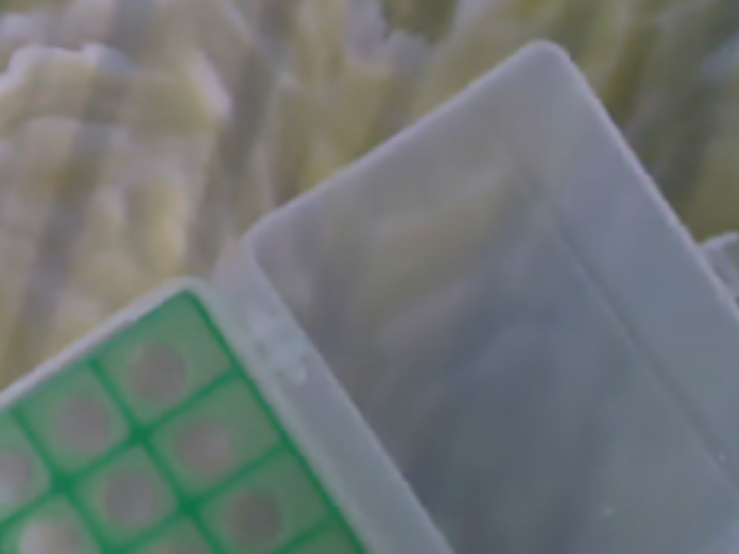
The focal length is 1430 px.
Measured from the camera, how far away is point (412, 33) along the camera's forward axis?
16.26 inches

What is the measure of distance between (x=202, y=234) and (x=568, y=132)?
0.347 ft

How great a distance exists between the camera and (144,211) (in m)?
0.407

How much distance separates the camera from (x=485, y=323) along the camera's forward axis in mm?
413

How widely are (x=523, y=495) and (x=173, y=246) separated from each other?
12.1 cm

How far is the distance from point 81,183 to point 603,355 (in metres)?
0.155

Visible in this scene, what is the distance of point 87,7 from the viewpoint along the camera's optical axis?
1.330 feet

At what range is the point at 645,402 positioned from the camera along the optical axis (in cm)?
41.5

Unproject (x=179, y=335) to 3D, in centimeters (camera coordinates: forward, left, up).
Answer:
(24.3, 3.2, -1.0)

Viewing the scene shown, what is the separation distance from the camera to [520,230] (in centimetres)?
41.4

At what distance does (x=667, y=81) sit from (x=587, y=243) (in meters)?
0.050

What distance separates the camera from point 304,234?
1.343 feet

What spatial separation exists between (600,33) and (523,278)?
7.2cm

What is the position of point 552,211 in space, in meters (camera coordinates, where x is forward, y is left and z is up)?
(0.414, -0.051, 0.018)

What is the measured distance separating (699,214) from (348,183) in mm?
98

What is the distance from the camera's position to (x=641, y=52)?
41.8 cm

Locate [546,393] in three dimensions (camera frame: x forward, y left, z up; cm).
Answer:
(41.4, -4.9, -3.3)

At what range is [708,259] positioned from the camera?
0.417 metres
